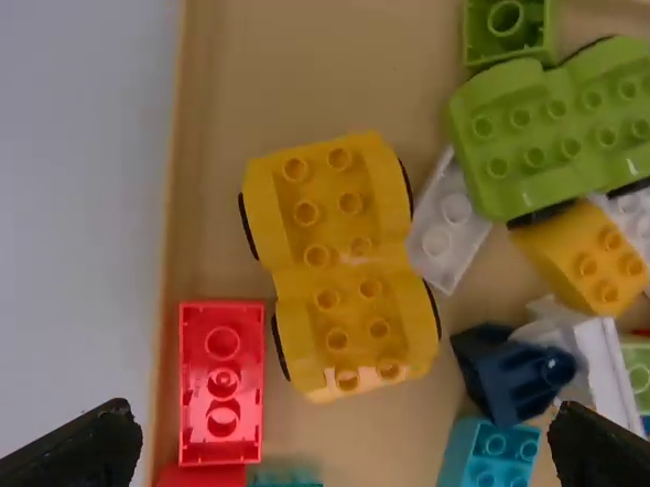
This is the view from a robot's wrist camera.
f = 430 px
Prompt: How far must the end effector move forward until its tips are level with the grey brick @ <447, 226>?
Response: 3.8 inches

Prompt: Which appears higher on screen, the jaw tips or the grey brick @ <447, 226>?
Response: the grey brick @ <447, 226>

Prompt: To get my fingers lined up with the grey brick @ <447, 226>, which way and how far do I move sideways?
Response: right: 1.7 inches

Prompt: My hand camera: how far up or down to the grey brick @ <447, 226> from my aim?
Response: up: 0.4 inches

